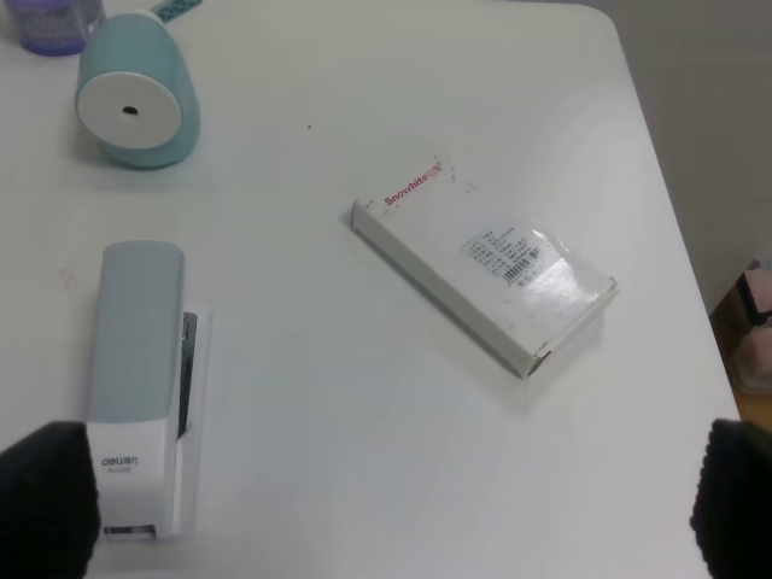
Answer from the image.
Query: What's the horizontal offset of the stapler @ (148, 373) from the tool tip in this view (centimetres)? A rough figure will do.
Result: Just about 11cm left.
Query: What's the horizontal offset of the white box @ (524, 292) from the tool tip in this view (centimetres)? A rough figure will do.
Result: Just about 8cm right.
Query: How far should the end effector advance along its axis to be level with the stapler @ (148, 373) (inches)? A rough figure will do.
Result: Approx. 8in.
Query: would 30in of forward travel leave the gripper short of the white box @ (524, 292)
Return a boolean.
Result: False
